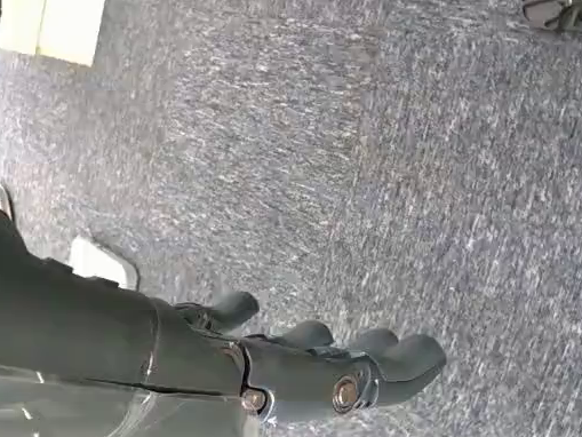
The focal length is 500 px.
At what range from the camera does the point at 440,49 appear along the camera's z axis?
2.005 feet

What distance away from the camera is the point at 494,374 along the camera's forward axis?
0.590 m

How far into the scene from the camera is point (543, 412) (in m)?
0.555

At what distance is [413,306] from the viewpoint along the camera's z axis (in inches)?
25.94

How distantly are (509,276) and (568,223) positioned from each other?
3.57 inches

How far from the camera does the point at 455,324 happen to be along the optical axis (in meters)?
0.621

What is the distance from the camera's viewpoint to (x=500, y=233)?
1.890ft

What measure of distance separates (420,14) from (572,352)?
1.470ft

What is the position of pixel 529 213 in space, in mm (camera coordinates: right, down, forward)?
(274, -6, 552)

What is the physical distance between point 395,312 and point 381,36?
38.2cm

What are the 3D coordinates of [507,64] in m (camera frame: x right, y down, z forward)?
(0.253, -0.180, 0.559)

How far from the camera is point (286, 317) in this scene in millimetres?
815

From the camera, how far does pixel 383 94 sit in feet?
2.199

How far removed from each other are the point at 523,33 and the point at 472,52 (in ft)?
0.197

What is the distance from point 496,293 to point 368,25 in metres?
0.398

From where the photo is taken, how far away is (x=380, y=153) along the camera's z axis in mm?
679

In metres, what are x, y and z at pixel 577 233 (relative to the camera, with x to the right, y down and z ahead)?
(0.312, 0.017, 0.520)

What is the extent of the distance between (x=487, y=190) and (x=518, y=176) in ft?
0.130
